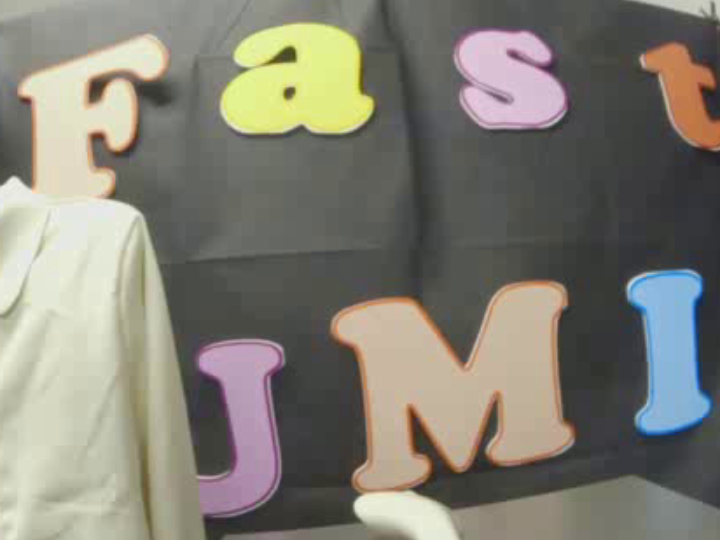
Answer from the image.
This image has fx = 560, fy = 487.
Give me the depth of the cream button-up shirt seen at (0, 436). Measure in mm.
362 mm
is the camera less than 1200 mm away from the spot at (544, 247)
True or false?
true
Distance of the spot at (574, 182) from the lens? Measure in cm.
85 cm
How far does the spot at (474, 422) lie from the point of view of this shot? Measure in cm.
76 cm
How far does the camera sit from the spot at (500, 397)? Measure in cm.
77 cm
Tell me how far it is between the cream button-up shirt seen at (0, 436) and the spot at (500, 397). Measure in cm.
64 cm
